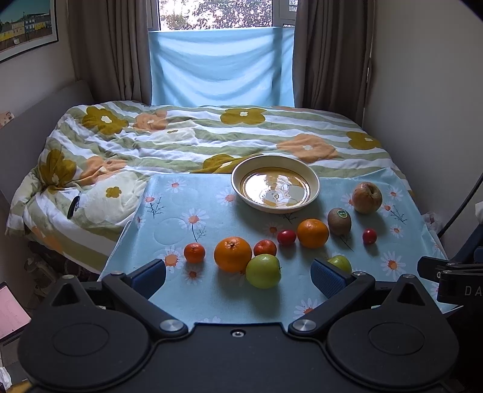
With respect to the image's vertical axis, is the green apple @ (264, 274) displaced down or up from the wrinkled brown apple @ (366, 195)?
down
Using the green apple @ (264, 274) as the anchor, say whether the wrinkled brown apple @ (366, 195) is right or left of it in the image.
right
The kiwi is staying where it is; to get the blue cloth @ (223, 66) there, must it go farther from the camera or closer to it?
closer
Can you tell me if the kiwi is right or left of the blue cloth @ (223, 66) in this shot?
right
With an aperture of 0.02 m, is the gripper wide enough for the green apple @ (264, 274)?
Nope
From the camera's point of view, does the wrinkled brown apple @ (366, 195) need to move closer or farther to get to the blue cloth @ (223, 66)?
farther
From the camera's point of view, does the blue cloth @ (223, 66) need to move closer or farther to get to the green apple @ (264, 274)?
closer
